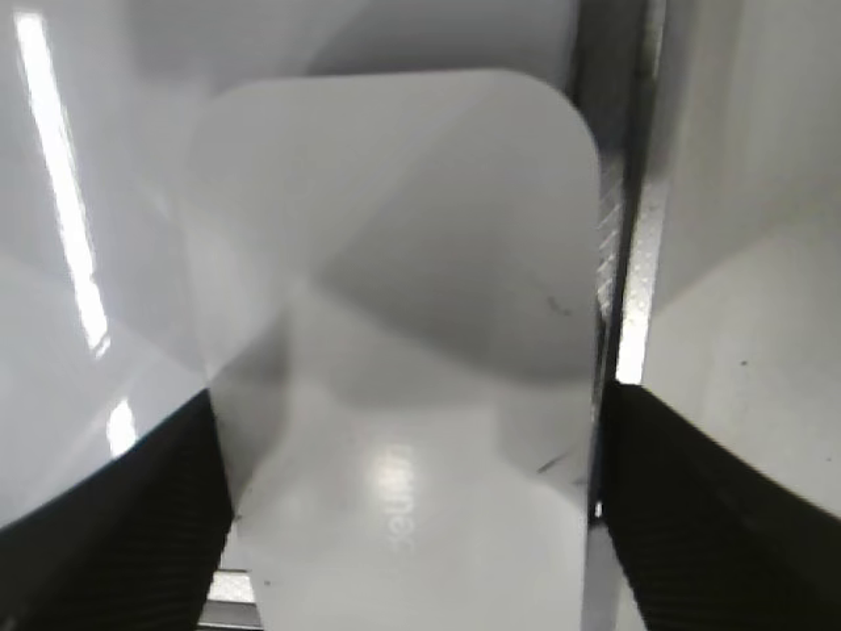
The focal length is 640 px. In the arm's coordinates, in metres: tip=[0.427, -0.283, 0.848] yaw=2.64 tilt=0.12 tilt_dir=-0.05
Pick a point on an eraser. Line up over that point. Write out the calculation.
Eraser: at (396, 356)
Going straight down, the gripper lands at: (417, 426)
Gap right in the picture ≈ -0.003 m
Gap up in the picture ≈ 0.024 m
Picture right, in the arm's axes = (cos(yaw), sin(yaw)) = (cos(2.64), sin(2.64)) = (-0.877, 0.481)
Picture up, in the arm's axes = (-sin(yaw), cos(yaw)) = (-0.481, -0.877)
Move = gap right × picture right + gap up × picture up = -0.003 × (-0.877, 0.481) + 0.024 × (-0.481, -0.877) = (-0.009, -0.022) m
Target = tip + move = (0.427, -0.283) + (-0.009, -0.022) = (0.418, -0.305) m
Distance to move = √((-0.009)² + (-0.022)²) = 0.024 m
Lined up before the move (within 0.02 m)? 0.024 ≥ 0.02, so no
